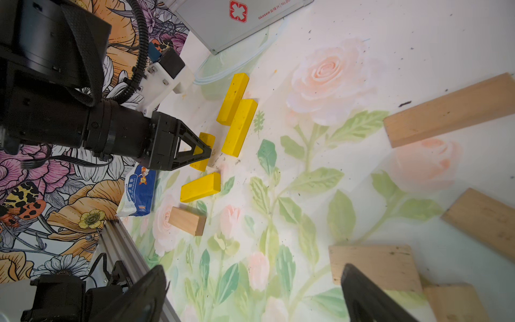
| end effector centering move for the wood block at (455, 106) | Right: 15.9cm and up: 6.5cm. |
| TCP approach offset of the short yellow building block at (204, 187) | 19.5cm. |
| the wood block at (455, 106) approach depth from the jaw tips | 8.7cm. |
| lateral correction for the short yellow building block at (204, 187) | Left. |
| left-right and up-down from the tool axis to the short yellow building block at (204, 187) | Left: 8.3cm and down: 7.5cm. |
